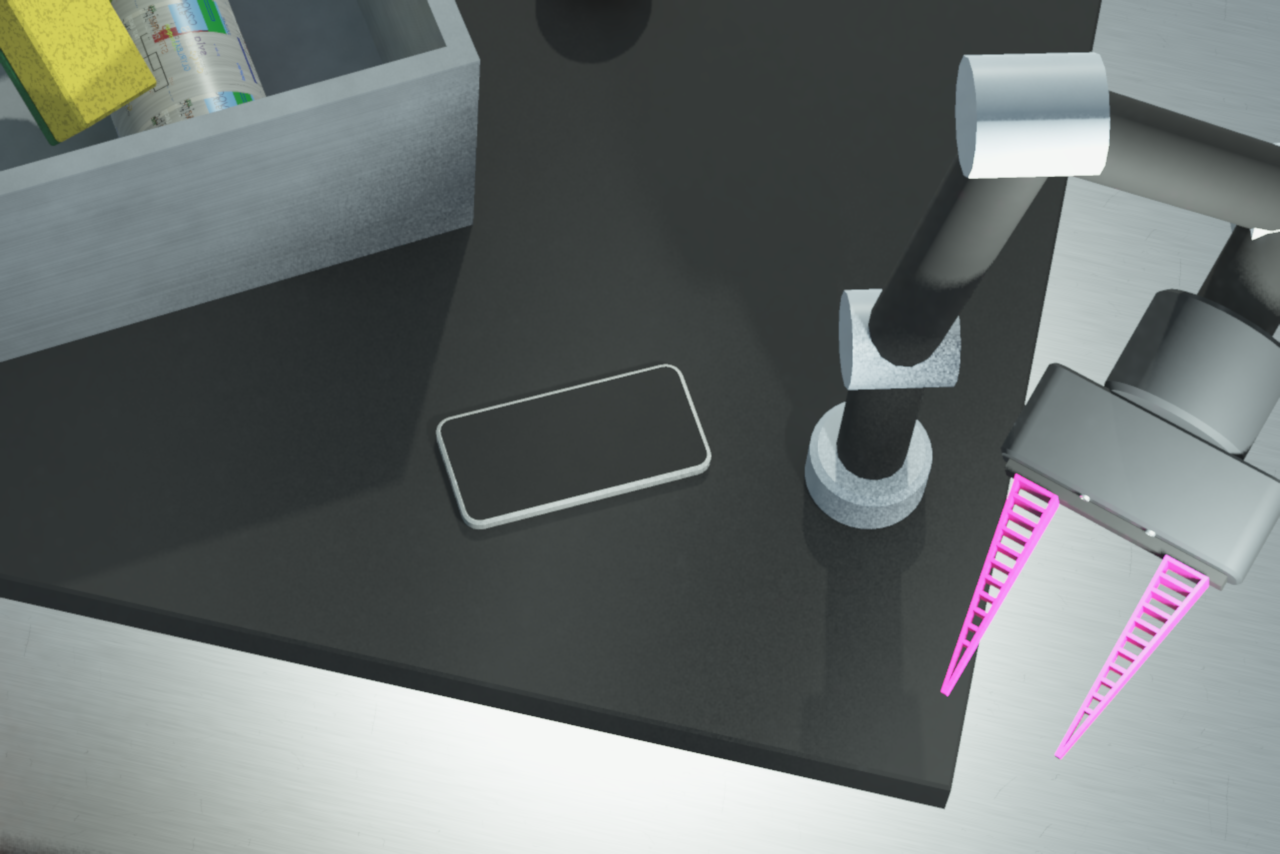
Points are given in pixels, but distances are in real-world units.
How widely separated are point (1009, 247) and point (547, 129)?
0.918ft

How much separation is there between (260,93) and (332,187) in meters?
0.086

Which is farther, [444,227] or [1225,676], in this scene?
[1225,676]

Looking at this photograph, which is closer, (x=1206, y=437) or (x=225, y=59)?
(x=1206, y=437)

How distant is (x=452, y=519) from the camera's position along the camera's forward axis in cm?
208.3

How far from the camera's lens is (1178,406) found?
1.695 meters

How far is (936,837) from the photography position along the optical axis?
2806 millimetres

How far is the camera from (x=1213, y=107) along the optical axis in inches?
123.33

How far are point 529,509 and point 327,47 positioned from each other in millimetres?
330

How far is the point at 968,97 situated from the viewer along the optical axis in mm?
1584

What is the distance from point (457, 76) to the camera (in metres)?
2.031

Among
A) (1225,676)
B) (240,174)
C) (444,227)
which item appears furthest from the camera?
(1225,676)

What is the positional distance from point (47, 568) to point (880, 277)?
19.94 inches

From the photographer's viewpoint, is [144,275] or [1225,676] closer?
[144,275]

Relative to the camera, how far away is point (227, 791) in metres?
2.788

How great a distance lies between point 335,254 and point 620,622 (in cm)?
27.7

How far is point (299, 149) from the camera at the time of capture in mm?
2036

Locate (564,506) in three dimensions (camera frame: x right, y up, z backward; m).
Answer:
(-0.042, -0.044, -2.087)

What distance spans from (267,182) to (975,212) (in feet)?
1.699

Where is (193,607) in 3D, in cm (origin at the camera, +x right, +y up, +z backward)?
(-24.4, -9.9, -204.8)

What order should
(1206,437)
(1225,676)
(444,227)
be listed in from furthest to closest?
1. (1225,676)
2. (444,227)
3. (1206,437)

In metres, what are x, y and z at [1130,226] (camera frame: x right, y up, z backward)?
(0.402, 0.164, -3.072)

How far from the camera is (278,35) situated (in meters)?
2.225
